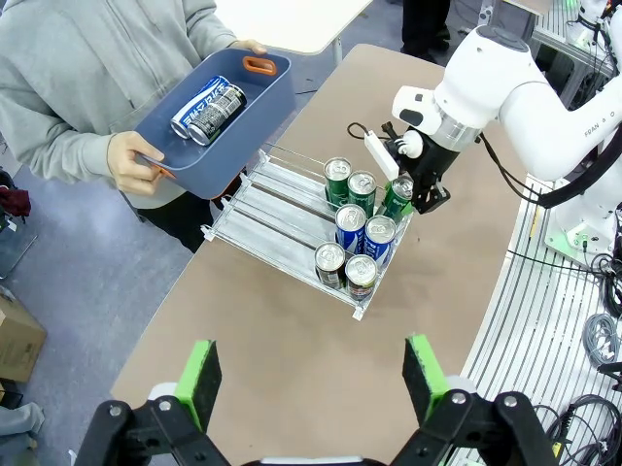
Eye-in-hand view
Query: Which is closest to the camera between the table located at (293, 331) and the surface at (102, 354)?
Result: The table located at (293, 331)
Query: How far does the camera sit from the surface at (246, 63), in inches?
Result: 23.8 in
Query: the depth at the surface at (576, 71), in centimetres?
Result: 122.8 cm
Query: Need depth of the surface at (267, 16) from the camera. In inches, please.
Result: 44.6 in
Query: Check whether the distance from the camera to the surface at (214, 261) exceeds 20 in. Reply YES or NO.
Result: YES
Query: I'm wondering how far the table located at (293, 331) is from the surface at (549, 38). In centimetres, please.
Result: 163.9 cm
